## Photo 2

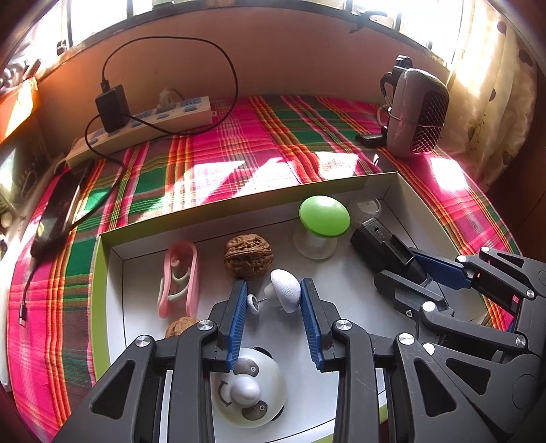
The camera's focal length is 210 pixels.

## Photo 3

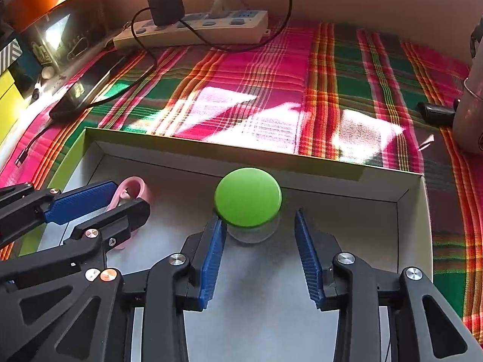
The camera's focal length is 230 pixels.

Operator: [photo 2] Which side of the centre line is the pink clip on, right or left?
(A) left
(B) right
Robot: A
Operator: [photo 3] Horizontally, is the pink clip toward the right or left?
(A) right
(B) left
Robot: B
